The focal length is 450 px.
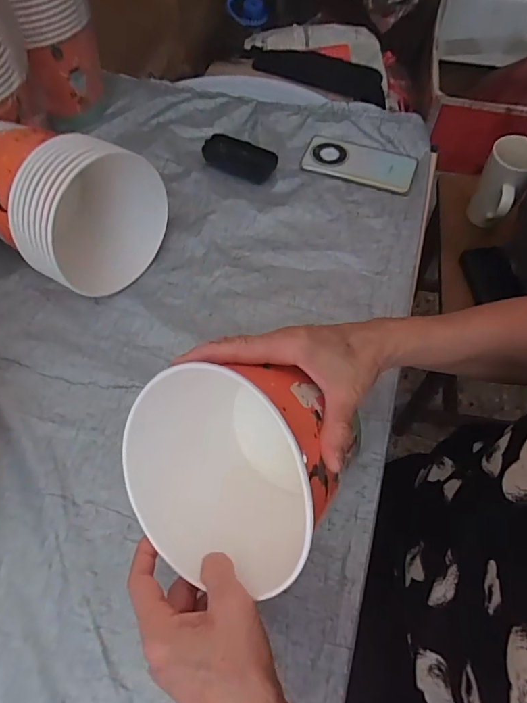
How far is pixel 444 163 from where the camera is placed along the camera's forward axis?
4.020 feet

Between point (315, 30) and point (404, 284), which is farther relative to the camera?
point (315, 30)

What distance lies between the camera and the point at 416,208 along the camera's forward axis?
2.056 feet

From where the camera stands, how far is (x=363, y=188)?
2.103ft

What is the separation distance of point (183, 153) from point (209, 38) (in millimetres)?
659

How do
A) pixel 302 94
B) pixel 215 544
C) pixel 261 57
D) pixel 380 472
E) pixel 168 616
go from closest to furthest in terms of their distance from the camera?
pixel 168 616
pixel 215 544
pixel 380 472
pixel 302 94
pixel 261 57

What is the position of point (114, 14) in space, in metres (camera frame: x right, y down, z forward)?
(-0.322, -0.729, 0.955)

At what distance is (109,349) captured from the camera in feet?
1.680

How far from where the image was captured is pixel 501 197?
75.6 cm

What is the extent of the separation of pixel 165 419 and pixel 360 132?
0.550 m

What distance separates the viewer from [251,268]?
569mm

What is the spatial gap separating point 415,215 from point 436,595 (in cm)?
46.9

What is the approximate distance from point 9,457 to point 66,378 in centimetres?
9.5

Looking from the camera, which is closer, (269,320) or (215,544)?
(215,544)

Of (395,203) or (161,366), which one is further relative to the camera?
(395,203)

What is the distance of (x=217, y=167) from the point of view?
648 mm

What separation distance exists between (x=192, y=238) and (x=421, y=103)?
0.844 m

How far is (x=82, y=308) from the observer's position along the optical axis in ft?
1.760

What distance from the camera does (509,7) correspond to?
1373mm

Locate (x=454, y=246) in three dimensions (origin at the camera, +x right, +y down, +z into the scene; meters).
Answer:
(0.352, -0.194, 0.821)

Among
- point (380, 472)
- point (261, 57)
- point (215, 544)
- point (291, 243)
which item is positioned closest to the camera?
point (215, 544)

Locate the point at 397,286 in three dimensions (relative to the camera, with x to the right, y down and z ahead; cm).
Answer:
(16.6, -8.0, 55.4)

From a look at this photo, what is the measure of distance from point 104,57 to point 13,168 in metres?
0.783
